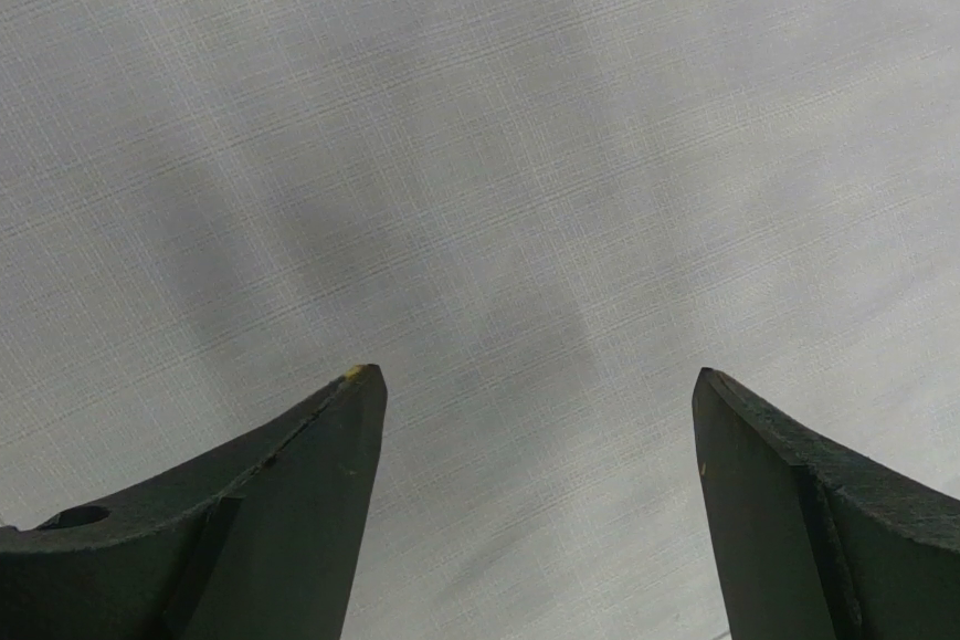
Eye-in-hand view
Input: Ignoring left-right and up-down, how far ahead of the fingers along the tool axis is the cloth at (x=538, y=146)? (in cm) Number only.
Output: 6.0
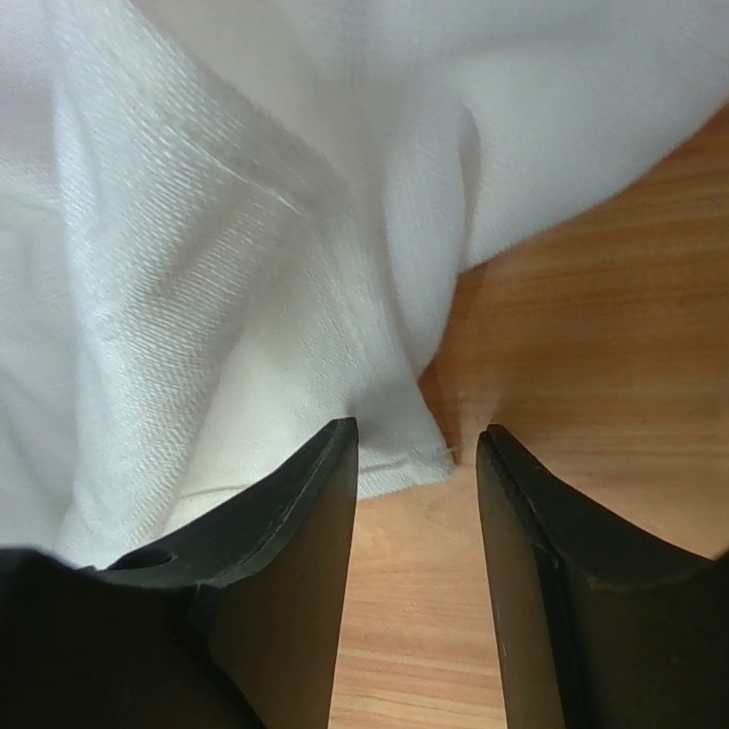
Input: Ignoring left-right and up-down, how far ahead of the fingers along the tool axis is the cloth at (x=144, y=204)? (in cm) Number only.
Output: 4.1
